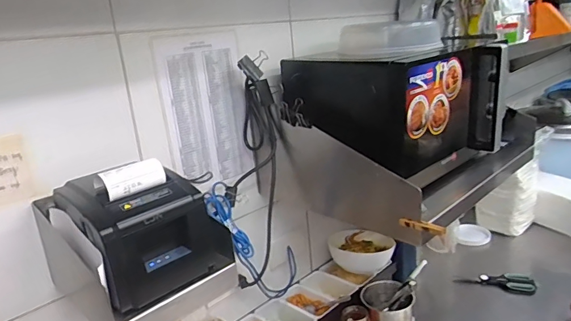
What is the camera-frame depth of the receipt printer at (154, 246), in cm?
59.3
